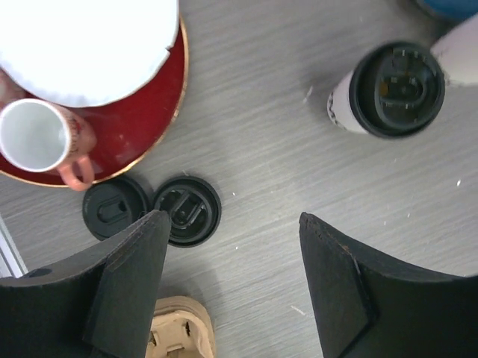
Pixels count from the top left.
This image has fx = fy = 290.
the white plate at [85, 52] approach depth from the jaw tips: 24.4 centimeters.
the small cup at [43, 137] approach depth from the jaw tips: 15.4 centimeters.
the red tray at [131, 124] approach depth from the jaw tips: 20.6 centimeters.
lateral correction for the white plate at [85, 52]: 17.0 centimeters to the left.
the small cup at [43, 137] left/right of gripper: Left.
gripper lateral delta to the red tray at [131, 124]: 12.9 centimeters to the left.
